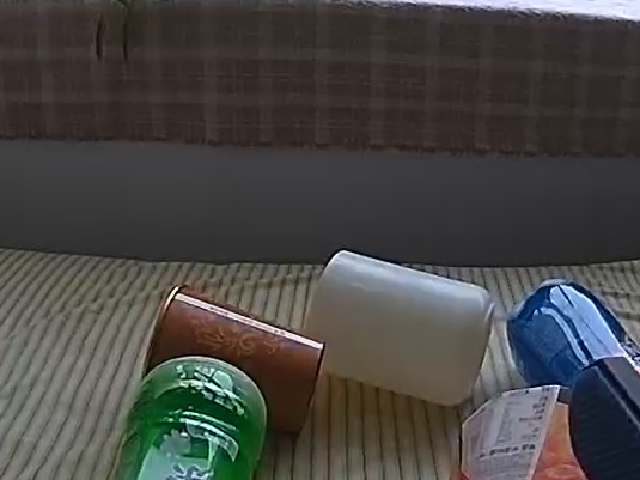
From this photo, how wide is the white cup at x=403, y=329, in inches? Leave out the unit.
2.6
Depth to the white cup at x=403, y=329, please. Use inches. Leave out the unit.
14.7
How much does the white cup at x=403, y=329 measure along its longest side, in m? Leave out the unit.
0.098
